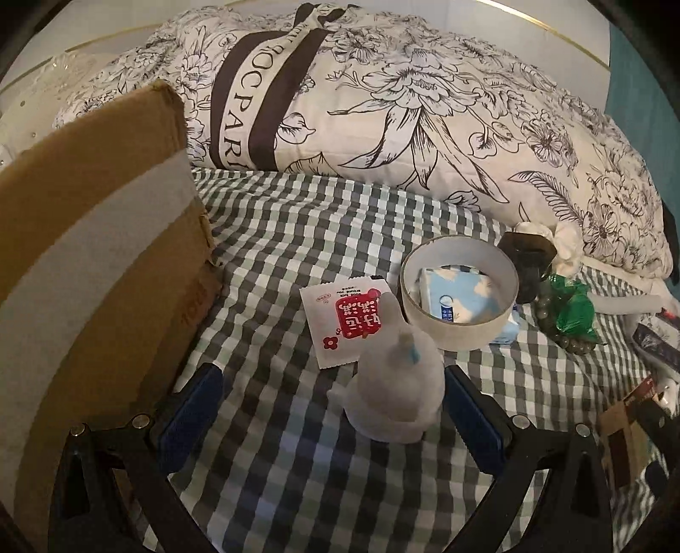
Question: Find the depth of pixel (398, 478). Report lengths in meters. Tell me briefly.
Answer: The range from the camera to pixel (398, 478) is 0.101 m.

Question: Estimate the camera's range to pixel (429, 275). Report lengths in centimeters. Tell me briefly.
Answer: Pixel (429, 275) is at a depth of 17.4 cm.

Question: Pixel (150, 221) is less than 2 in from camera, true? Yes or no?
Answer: no

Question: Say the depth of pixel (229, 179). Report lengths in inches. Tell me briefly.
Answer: Seen from the camera, pixel (229, 179) lies at a depth of 11.1 in.

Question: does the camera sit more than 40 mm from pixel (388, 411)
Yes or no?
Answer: yes

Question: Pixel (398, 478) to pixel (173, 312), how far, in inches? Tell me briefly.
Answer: The distance separating pixel (398, 478) and pixel (173, 312) is roughly 5.6 in.

